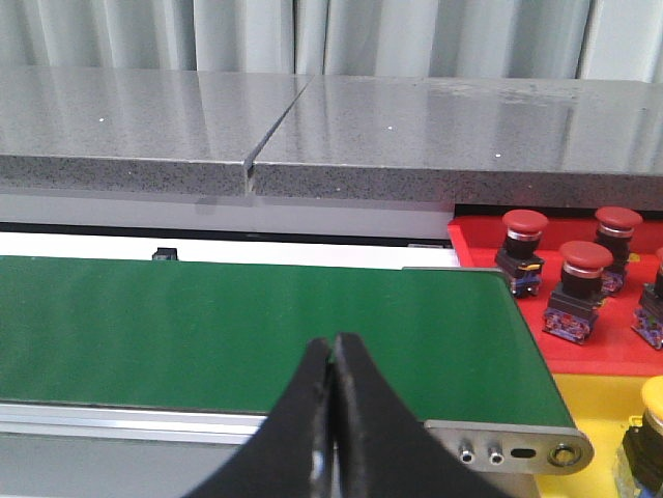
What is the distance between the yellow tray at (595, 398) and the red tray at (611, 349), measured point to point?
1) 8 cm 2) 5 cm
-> 1
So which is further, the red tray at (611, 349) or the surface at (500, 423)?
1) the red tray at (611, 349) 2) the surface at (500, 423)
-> 1
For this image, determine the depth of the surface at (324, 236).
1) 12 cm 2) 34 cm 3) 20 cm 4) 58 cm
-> 4
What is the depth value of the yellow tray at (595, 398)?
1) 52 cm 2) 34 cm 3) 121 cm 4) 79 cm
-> 2
